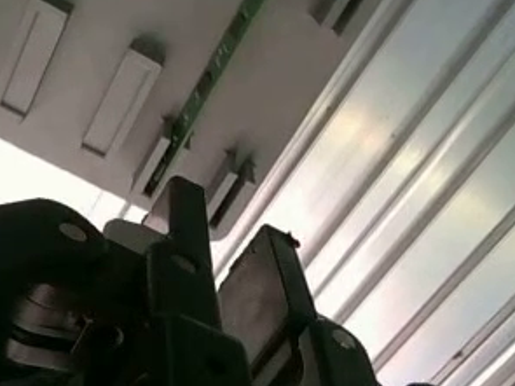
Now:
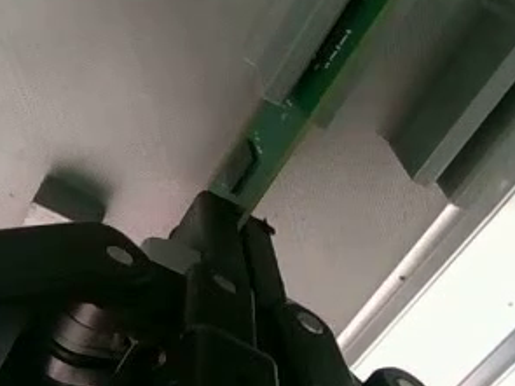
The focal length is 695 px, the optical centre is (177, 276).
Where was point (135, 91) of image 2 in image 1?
out of view
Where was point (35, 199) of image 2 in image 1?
[129, 48]
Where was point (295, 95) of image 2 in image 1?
out of view
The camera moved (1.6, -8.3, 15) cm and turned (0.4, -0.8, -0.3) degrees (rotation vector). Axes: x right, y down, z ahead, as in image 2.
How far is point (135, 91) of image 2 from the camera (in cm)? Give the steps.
Same point in image 1: out of view, so can't triangulate
Estimated depth ≈ 15.6 cm
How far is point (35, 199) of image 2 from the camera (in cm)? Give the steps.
Same point in image 1: (129, 48)
Lens distortion: small
Without the rotation = (129, 48) rotated by (-0.4, 0.8, 0.3) degrees = (140, 53)
Parallax in y = 53 - 199 = -146 px
Pixels from centre = 53 - 276 = -223 px
Depth = (focal length × move down - pixels from centre × move ahead) / parallax = (695 × (-8.3) - (-223) × 15) / (-146) = (-5768.5 - (-3345)) / (-146) = -2423.5 / (-146) = 16.6 cm
